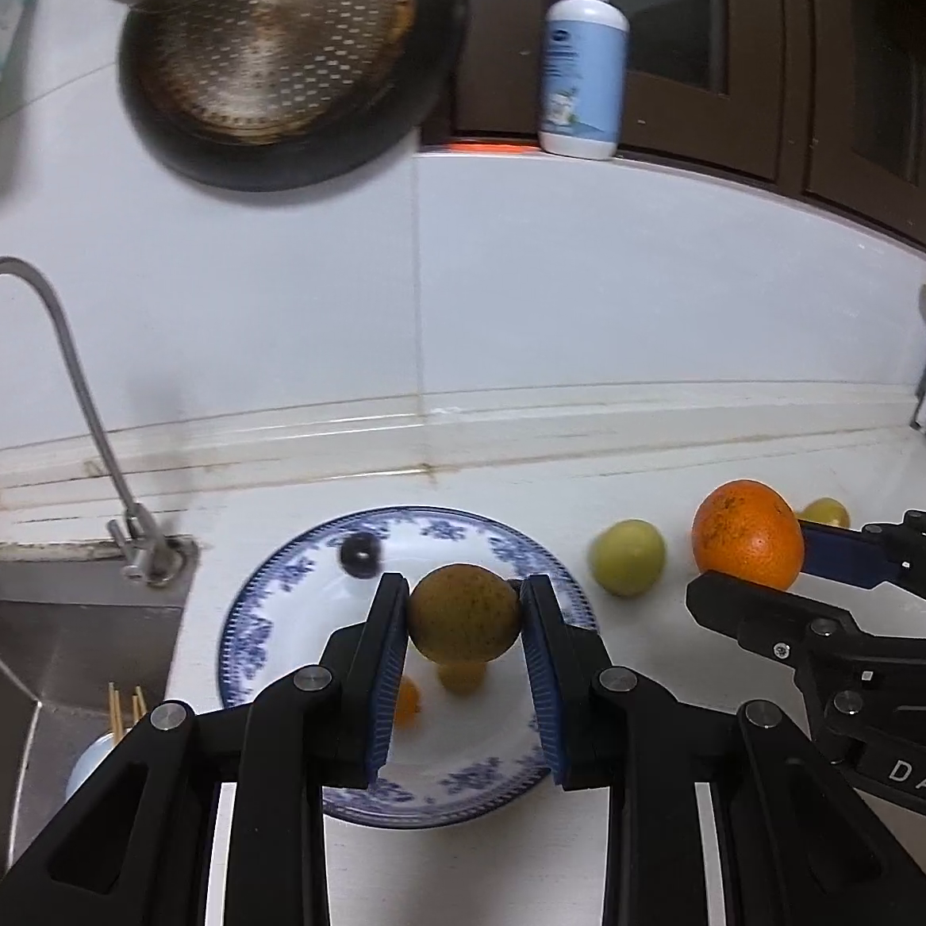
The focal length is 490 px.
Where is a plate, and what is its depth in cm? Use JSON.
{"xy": [248, 624], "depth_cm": 26.1}
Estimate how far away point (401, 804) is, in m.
0.18
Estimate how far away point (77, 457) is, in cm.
33.9
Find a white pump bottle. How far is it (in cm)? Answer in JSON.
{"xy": [583, 61], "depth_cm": 24.5}
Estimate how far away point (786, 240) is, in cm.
33.7
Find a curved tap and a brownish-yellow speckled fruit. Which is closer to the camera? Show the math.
Curved tap: at (72, 367), depth: about 21.5 cm
Brownish-yellow speckled fruit: at (464, 612), depth: about 10.6 cm
Comparison: 10.6 < 21.5
Closer: brownish-yellow speckled fruit
